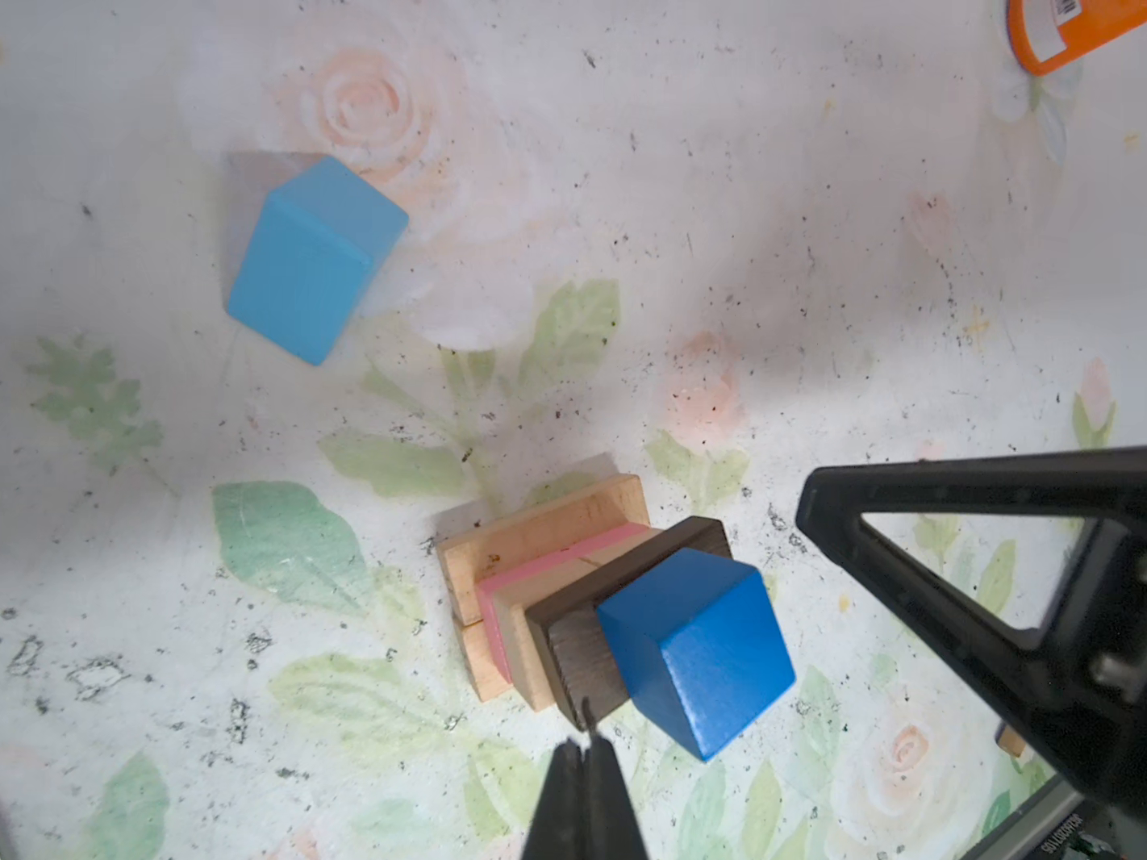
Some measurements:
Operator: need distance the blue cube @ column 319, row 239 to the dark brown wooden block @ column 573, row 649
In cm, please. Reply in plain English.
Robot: Around 11.9 centimetres.
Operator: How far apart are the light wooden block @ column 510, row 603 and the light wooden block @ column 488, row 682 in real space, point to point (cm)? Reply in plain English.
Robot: Around 4.4 centimetres.
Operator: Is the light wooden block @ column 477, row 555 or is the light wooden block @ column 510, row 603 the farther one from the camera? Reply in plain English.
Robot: It would be the light wooden block @ column 477, row 555.
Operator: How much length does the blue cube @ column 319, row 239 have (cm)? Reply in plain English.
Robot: close to 5.3 centimetres
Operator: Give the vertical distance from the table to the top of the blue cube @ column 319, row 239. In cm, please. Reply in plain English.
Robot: Its top is 2.8 centimetres up.
